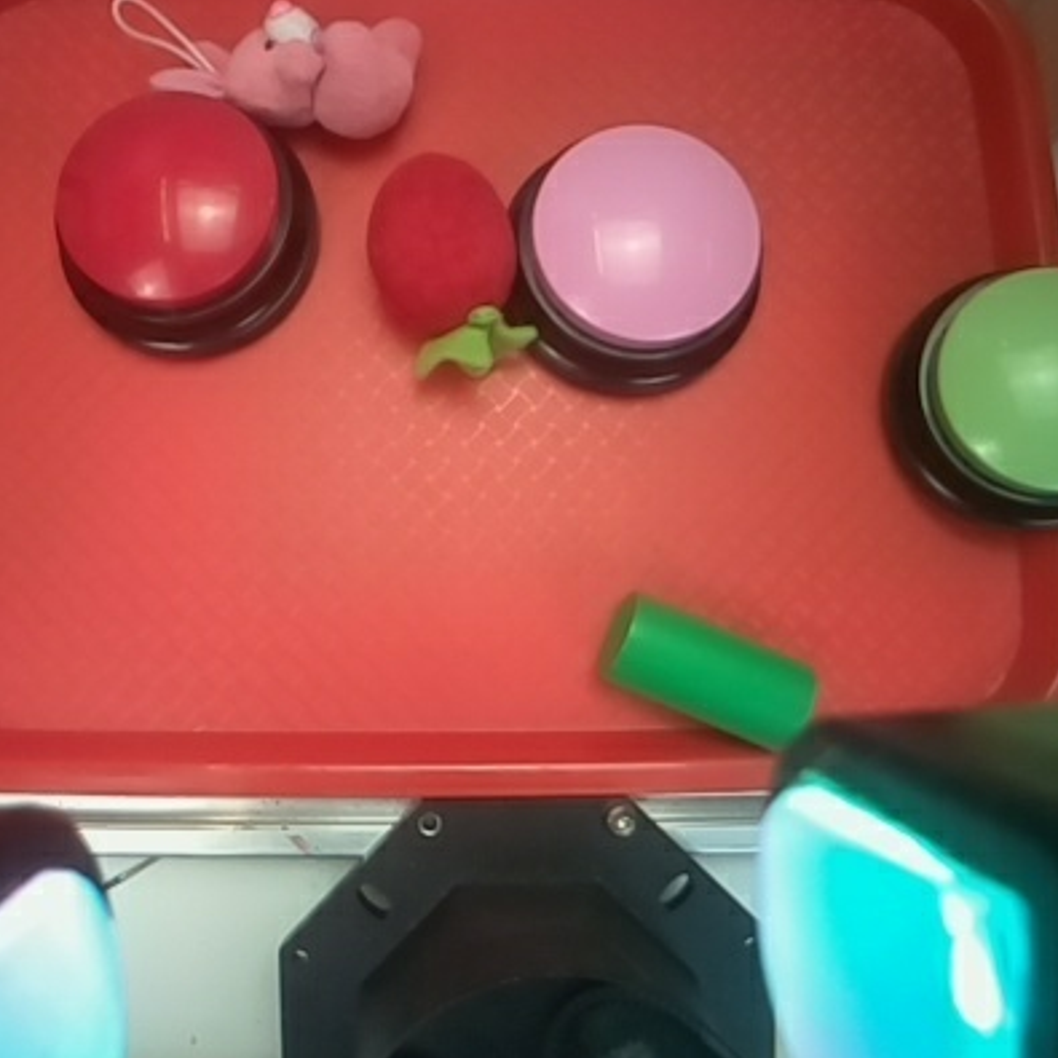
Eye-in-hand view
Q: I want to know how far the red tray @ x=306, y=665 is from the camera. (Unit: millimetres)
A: 296 millimetres
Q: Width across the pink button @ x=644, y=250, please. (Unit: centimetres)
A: 7.5 centimetres
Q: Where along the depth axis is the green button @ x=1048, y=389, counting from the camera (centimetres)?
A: 26.0 centimetres
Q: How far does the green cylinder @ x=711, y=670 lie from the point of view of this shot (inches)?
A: 10.6 inches
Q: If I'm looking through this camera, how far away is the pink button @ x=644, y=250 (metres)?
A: 0.274 metres
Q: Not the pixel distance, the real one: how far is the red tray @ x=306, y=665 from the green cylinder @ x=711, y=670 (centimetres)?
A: 13.1 centimetres
